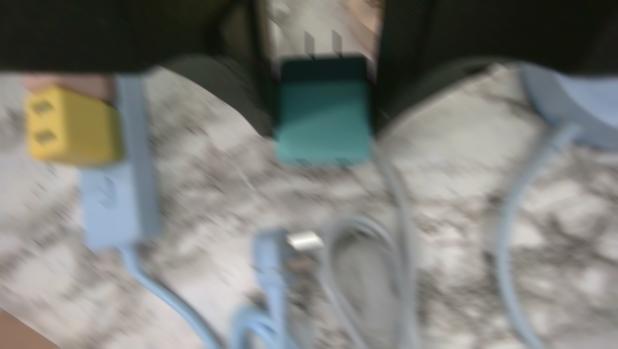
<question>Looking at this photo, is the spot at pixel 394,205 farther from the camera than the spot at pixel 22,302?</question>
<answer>No.</answer>
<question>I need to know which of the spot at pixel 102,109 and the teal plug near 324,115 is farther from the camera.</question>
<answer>The spot at pixel 102,109 is deeper.</answer>
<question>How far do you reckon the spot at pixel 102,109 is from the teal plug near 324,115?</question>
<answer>roughly 6.2 inches</answer>
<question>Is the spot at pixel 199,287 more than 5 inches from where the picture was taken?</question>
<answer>Yes.</answer>
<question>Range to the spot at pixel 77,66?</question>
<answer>Its depth is about 1.3 inches.</answer>
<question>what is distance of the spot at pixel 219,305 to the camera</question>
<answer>I'd estimate 8.5 inches.</answer>
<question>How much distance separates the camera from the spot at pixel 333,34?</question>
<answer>Roughly 8.8 inches.</answer>
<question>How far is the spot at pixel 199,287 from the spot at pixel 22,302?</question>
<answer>approx 6.2 inches</answer>
